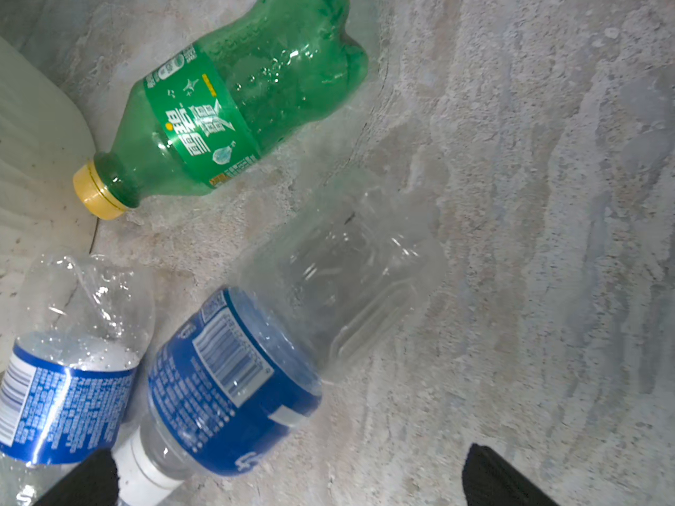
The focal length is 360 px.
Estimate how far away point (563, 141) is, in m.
0.173
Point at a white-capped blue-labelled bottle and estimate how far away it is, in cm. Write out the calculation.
Position in the image: (213, 382)
Edge pixels: (216, 291), (321, 399)
Size in the image = √((321 - 216)² + (399 - 291)²) = 151 px
Actual size ≈ 5.8 cm
Distance from the camera = focal length · actual size / size in the image = 360 · 5.8 / 151 = 13.8 cm
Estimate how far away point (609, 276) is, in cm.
15.8
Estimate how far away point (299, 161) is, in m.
0.206
